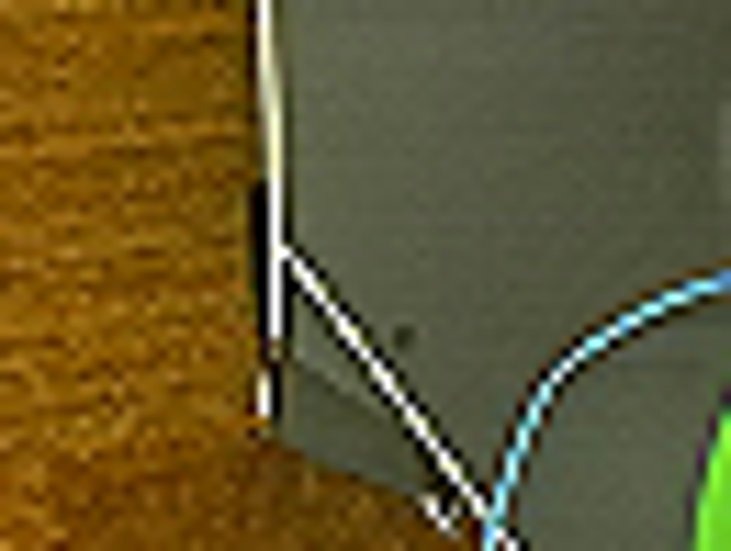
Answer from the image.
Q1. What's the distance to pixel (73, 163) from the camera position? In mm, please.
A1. Approximately 733 millimetres.

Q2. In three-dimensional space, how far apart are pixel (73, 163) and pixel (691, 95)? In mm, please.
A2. roughly 457 millimetres

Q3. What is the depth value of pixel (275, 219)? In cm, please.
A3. The depth is 41.3 centimetres.

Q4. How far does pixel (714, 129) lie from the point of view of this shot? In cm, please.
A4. Around 41.2 centimetres.

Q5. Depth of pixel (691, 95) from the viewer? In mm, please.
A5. Looks like 415 millimetres.

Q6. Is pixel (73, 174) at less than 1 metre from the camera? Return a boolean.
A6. true

